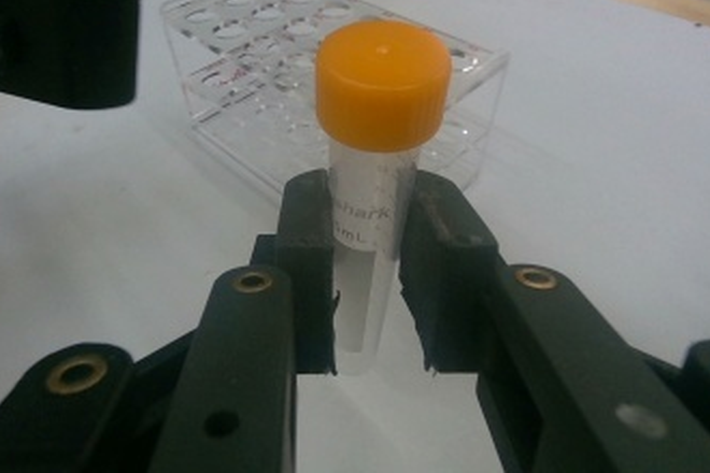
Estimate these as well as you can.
<question>Any idea how wide the orange cap is in mm? Digits only.</question>
<answer>17</answer>
